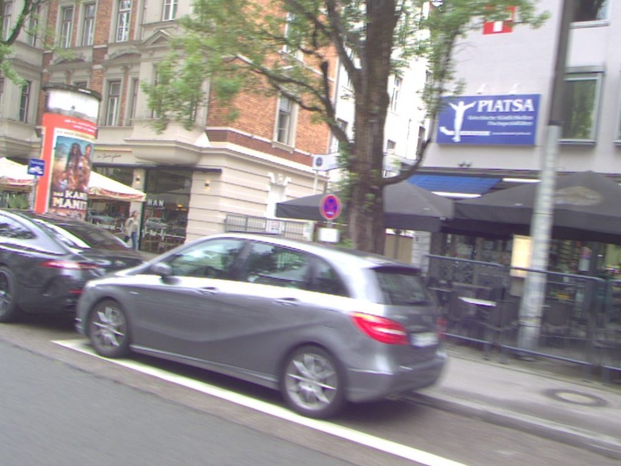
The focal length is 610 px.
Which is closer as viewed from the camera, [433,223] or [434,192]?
[433,223]

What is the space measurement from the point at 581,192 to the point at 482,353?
337 centimetres

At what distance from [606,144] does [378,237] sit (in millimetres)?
8080

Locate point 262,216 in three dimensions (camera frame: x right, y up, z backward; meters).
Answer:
(-1.95, 0.65, -25.45)

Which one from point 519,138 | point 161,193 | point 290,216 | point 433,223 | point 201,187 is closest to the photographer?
point 433,223

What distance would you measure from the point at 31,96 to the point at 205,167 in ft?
41.0

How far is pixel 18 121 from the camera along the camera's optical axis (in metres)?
30.8

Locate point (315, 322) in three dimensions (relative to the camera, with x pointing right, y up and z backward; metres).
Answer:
(0.05, -0.76, -5.42)

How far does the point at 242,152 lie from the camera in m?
23.9

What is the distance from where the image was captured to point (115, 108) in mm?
28134

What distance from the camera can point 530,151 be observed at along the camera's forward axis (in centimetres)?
1659

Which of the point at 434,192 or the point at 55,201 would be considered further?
the point at 55,201

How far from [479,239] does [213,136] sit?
1152 cm

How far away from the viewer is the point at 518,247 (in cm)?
1635

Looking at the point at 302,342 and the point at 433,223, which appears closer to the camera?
the point at 302,342

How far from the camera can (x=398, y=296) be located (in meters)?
5.23

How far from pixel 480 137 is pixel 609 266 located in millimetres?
5831

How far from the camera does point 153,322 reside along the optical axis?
6501 millimetres

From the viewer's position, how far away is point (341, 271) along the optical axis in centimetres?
555

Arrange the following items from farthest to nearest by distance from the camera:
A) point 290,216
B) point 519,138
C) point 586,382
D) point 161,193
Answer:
point 161,193, point 519,138, point 290,216, point 586,382

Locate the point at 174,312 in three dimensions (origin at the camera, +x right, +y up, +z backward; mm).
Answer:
(-1385, -787, -6354)

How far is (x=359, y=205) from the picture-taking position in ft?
36.3

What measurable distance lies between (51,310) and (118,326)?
1587 millimetres
